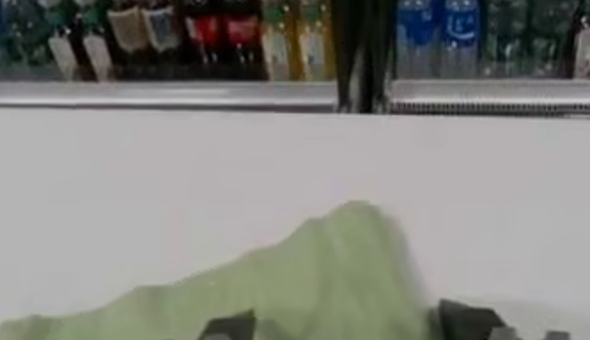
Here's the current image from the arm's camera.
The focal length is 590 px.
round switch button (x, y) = Not in view.
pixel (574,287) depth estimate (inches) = 9
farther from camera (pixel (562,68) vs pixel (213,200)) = pixel (562,68)
